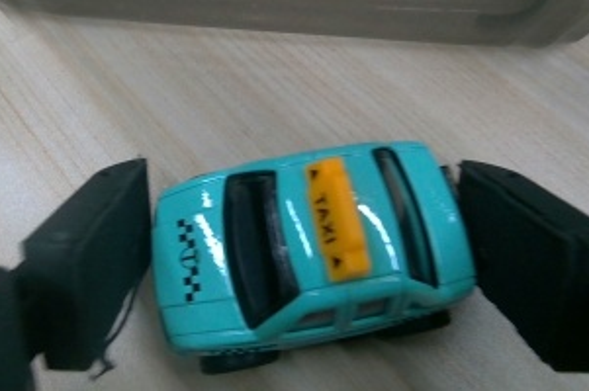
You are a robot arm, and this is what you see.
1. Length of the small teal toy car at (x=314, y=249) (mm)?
approximately 56mm
